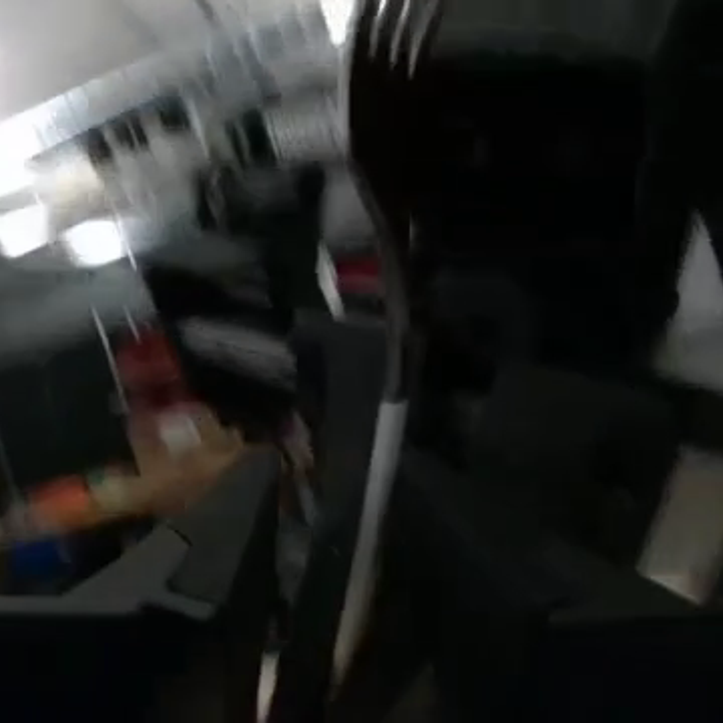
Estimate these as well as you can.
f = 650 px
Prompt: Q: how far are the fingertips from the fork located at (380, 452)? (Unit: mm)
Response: 8 millimetres from the fingertips.

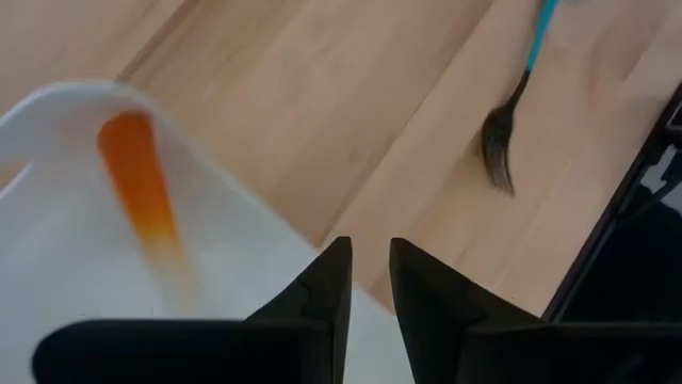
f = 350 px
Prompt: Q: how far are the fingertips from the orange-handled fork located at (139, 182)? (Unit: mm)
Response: 132 millimetres from the fingertips.

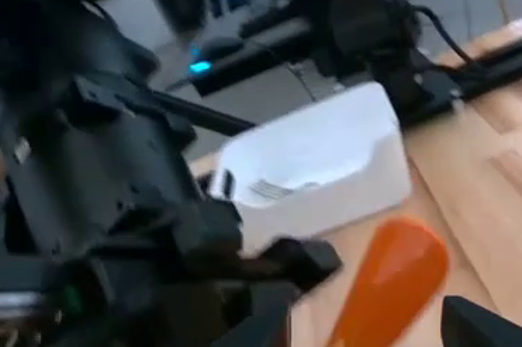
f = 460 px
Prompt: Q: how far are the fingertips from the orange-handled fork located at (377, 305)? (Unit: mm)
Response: 3 millimetres from the fingertips.

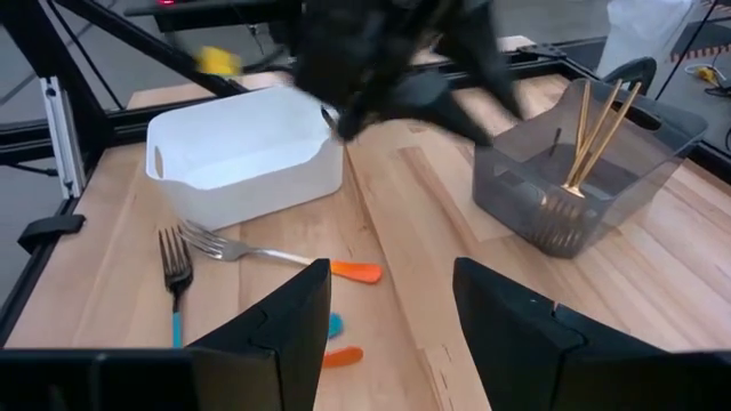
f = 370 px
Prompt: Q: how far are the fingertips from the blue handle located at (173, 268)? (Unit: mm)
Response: 312 millimetres from the fingertips.

